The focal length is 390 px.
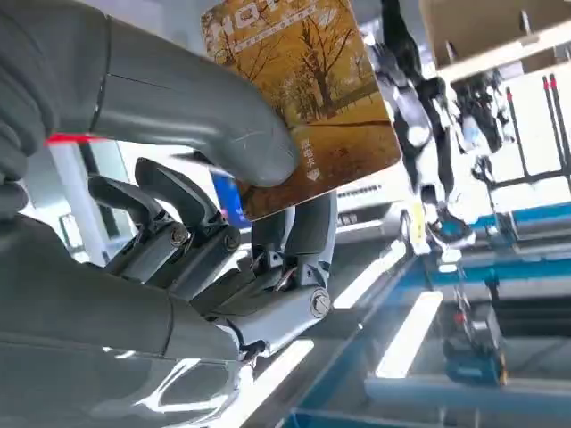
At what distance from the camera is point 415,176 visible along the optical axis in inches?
71.24

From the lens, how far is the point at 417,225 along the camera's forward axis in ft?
6.77

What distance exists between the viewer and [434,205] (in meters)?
1.79

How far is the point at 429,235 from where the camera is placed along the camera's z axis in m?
2.08

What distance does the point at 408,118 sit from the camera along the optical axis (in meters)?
1.74

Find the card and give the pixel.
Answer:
[308,94]
